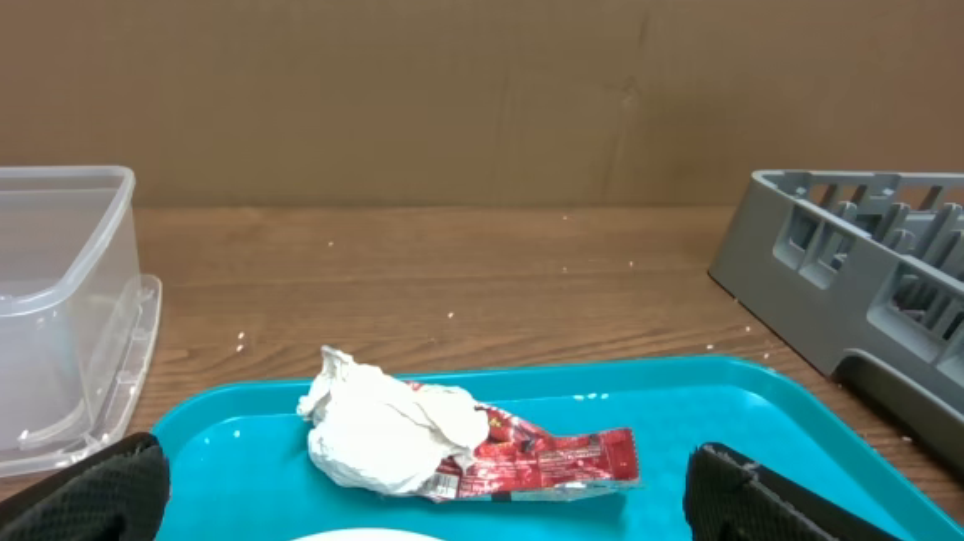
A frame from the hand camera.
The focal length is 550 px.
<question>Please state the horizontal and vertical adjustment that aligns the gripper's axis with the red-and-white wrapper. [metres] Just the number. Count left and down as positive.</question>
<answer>-0.054, 0.140</answer>
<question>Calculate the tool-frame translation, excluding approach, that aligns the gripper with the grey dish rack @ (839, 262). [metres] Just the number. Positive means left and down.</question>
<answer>-0.310, 0.101</answer>
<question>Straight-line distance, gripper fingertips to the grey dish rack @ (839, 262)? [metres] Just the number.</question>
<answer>0.443</answer>
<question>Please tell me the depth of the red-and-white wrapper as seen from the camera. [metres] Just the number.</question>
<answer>0.280</answer>
